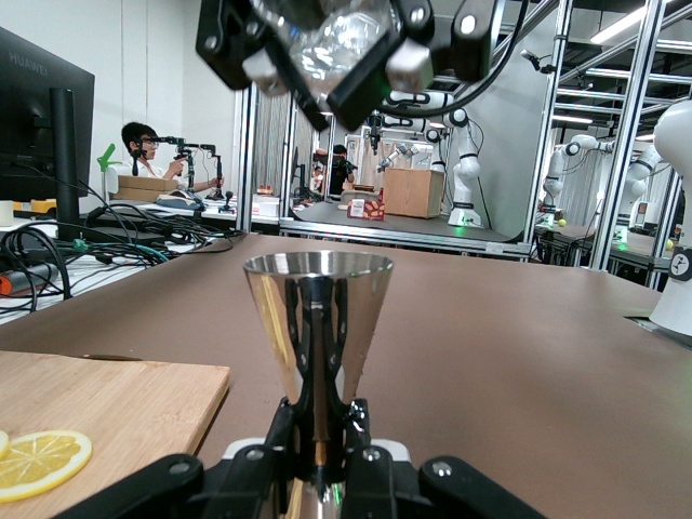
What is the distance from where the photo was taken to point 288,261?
0.139 metres

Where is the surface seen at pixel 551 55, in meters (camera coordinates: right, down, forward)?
(0.893, -0.921, 1.834)

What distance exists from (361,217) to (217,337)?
6.541 ft

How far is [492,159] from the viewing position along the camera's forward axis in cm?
258.2

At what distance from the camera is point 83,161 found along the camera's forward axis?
3.410 ft

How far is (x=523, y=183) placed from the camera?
6.782 feet

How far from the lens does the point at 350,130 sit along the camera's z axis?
10.76 inches

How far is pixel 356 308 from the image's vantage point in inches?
4.14

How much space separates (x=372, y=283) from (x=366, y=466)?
1.94 inches

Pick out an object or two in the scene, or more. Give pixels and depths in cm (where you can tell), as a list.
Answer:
- beaker (324, 49)
- jigger (318, 324): 10.3 cm

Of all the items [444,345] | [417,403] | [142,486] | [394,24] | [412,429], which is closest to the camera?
[142,486]

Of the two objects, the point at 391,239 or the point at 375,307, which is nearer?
the point at 375,307

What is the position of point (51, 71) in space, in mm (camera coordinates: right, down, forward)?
(-638, -411, 888)

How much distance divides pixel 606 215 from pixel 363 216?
1.360 metres

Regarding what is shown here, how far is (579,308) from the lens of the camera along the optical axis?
843 mm

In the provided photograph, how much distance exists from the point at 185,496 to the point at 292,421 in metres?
0.043

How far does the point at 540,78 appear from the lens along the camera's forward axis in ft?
6.530

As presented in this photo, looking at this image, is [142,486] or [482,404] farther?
[482,404]
